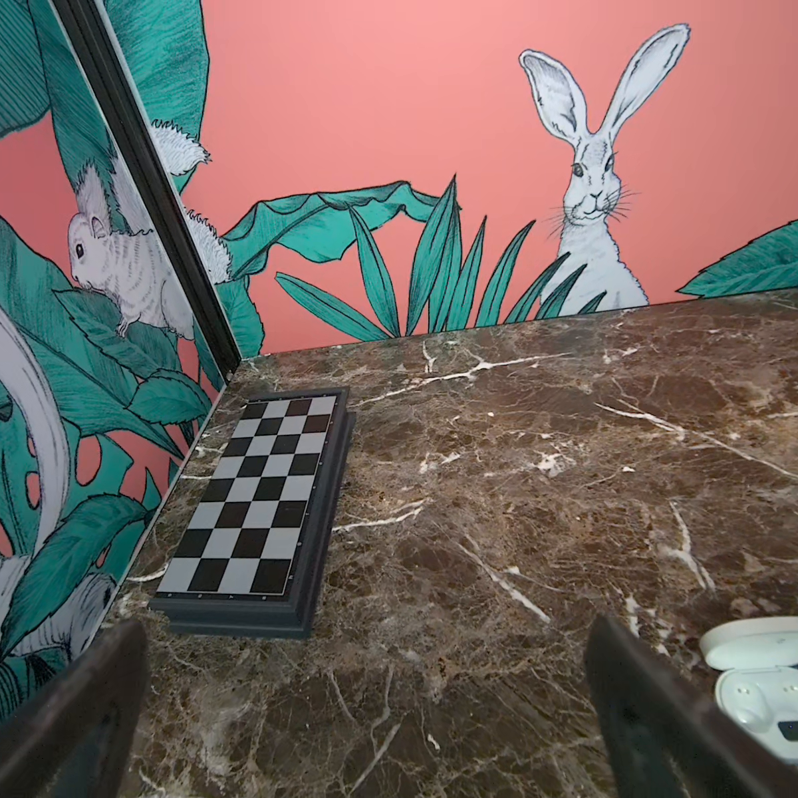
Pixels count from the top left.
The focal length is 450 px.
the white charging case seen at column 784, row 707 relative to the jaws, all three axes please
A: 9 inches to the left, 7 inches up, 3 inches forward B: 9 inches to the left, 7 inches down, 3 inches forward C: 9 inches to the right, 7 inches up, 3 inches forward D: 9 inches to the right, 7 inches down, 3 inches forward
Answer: D
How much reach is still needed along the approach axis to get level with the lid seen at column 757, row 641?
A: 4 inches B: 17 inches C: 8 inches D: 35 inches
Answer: A
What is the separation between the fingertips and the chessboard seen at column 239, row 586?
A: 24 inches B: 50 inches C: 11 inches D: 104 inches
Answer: C
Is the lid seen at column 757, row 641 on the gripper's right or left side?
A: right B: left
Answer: A
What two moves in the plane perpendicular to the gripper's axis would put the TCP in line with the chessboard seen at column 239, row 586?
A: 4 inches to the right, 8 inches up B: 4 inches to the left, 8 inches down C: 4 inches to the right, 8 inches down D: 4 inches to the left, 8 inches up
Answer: B
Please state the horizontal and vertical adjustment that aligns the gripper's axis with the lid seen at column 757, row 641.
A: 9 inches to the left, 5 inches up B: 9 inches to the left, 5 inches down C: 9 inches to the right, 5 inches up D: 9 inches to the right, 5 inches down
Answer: D
